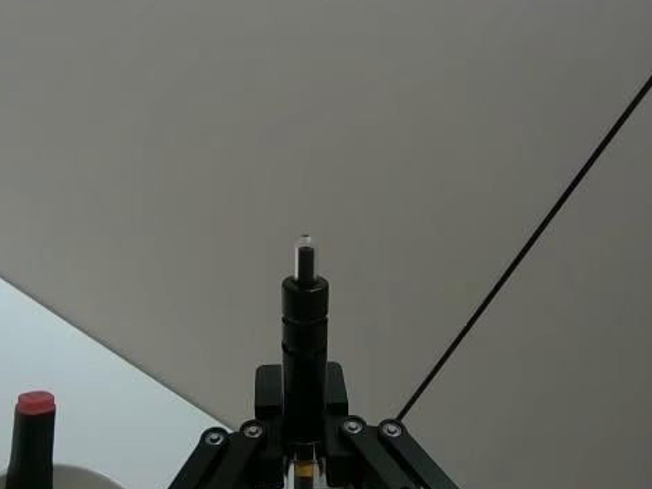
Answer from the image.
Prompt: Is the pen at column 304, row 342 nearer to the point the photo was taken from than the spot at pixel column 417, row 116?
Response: Yep.

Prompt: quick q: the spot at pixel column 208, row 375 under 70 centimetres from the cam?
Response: Yep.

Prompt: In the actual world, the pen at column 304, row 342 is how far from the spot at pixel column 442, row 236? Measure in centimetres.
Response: 25.8 centimetres.

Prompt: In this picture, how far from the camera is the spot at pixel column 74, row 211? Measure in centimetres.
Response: 43.5 centimetres.

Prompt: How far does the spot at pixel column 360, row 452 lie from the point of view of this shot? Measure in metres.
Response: 0.132 metres.

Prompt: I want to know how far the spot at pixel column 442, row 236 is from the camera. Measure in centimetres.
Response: 37.9 centimetres.

